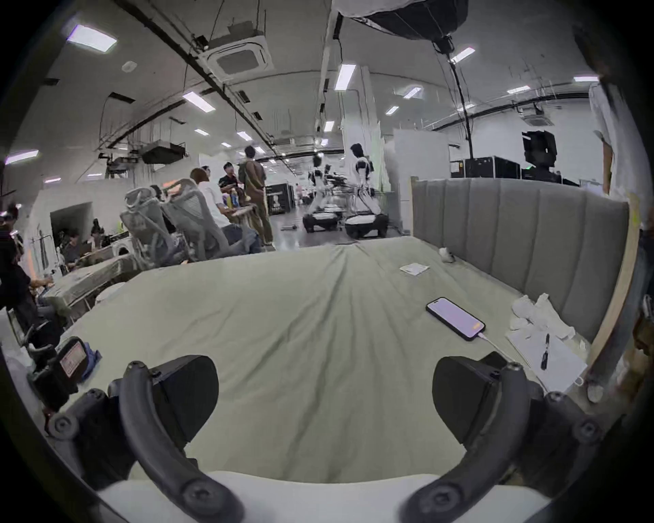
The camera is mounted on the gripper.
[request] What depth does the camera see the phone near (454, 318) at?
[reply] I'd say 39.8 cm.
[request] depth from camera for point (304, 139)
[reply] The camera is 664.0 cm from point (304, 139).
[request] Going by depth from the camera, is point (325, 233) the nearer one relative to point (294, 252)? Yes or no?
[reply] no
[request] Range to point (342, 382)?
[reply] The camera is 29.9 cm from point (342, 382).
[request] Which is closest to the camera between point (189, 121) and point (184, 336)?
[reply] Pretty sure it's point (184, 336).
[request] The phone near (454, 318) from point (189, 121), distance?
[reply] About 825.9 cm.
